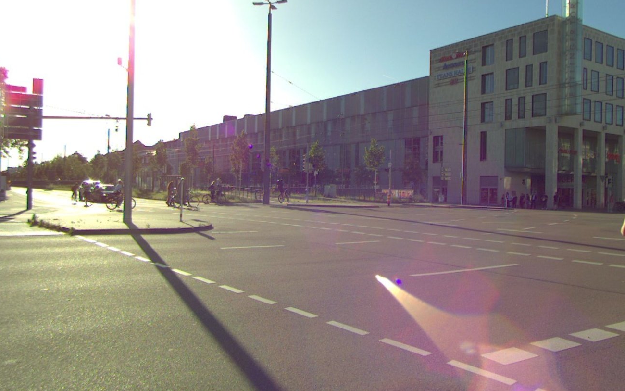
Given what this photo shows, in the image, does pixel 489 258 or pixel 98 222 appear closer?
pixel 489 258

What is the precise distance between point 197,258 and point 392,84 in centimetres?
6965

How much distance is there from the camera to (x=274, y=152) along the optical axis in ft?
211

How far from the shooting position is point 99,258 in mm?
7792

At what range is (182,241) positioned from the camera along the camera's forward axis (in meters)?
10.2

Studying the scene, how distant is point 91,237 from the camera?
9.95 meters

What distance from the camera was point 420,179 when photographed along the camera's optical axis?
69600 millimetres

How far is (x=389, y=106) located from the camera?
74830mm

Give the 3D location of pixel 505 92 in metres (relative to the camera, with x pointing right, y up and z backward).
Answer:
(23.58, 12.14, -58.90)

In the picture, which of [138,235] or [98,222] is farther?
[98,222]

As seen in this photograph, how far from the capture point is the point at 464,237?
42.4 feet

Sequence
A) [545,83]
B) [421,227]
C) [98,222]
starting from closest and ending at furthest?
1. [98,222]
2. [421,227]
3. [545,83]

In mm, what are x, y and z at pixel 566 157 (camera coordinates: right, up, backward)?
(32761, 4710, -62735)

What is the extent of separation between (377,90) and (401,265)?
70954mm

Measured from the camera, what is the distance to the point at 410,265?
8365 mm

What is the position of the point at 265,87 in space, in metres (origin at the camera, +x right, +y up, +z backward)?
(-3.49, 7.72, -34.72)

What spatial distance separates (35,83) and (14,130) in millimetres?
2909

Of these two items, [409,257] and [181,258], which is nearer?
[181,258]

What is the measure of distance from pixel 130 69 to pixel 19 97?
17.4m

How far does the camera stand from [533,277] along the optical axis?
7.79 metres

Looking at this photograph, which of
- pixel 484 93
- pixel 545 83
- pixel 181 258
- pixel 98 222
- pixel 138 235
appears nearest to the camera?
pixel 181 258

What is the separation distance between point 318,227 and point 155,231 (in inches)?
191

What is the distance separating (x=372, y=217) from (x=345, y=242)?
775 cm
